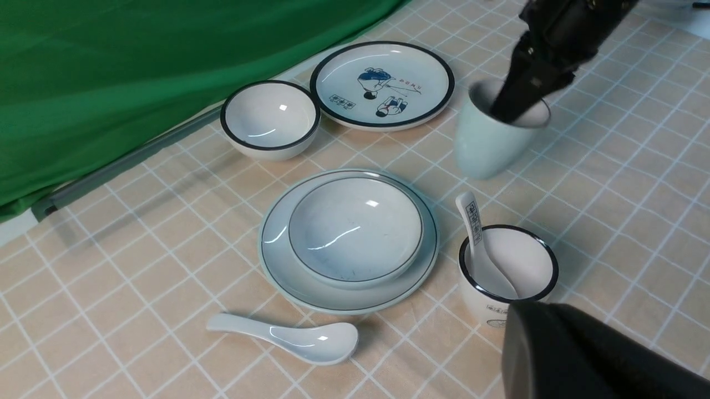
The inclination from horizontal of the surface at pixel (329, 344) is 29°.
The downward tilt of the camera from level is 48°.
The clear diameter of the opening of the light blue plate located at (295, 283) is 16.2 centimetres.
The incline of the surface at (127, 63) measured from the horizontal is 88°.
